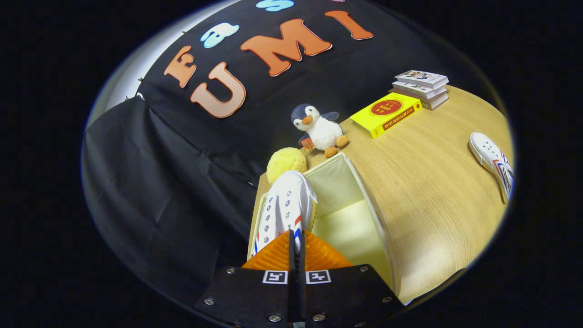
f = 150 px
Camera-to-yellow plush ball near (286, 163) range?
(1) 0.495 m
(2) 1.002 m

1

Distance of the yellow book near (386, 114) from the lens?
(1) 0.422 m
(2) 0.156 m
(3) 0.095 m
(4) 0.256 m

1

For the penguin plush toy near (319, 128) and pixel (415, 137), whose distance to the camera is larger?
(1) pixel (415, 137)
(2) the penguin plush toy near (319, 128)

2

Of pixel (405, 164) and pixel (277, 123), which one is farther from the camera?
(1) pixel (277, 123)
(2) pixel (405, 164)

1

